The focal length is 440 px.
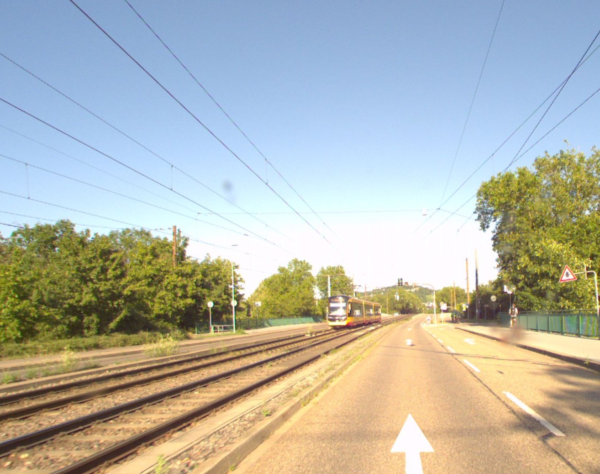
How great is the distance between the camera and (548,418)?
17.7 ft

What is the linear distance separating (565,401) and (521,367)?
4741mm

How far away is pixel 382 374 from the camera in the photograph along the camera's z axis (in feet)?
34.6

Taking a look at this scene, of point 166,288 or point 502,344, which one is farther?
point 166,288

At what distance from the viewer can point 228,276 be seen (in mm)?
50491

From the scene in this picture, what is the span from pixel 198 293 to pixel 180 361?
3289 centimetres

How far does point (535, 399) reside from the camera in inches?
262

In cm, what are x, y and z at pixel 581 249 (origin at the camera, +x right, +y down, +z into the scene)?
(2347, 66, 3343)

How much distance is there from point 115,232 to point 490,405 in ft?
230

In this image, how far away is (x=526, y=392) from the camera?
7255 millimetres

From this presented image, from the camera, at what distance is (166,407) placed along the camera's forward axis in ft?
27.1

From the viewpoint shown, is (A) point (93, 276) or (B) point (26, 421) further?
(A) point (93, 276)

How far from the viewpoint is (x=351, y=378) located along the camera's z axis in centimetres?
1012

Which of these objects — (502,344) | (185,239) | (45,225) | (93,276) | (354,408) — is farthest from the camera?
(185,239)

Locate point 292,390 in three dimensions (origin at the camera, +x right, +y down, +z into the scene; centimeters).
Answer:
(-13, 277, 803)

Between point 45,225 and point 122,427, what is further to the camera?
point 45,225

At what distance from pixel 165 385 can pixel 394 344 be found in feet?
41.3

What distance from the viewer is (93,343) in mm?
25642

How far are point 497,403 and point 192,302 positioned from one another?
41807mm

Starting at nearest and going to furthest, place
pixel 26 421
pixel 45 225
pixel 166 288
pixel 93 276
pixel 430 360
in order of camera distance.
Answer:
pixel 26 421 → pixel 430 360 → pixel 93 276 → pixel 45 225 → pixel 166 288

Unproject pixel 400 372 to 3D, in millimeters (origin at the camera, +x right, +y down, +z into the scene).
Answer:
(2553, 3398, 10767)

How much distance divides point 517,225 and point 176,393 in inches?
1485

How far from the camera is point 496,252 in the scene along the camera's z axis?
4687cm
